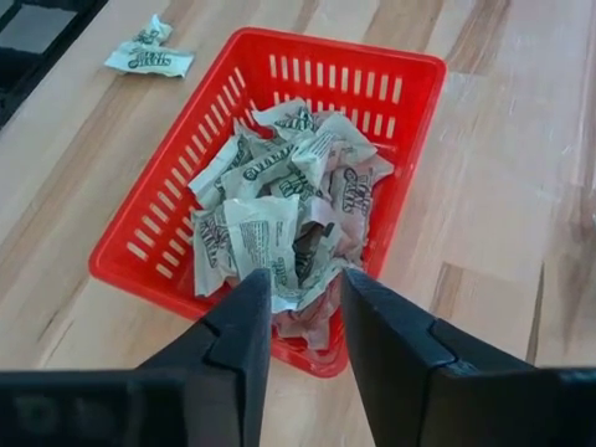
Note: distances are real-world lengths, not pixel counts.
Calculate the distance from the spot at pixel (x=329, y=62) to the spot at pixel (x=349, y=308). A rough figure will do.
~159 mm

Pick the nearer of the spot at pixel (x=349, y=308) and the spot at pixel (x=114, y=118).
The spot at pixel (x=349, y=308)

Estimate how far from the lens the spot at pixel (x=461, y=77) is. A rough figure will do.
~260 mm

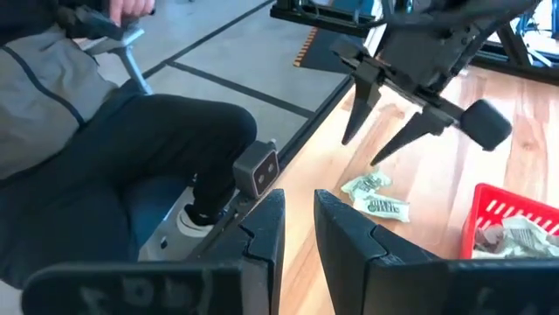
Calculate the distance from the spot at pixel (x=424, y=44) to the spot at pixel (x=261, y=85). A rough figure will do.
~1728 mm

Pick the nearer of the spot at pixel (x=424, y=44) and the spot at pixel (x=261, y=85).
The spot at pixel (x=424, y=44)

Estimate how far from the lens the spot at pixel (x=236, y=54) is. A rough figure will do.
~2208 mm

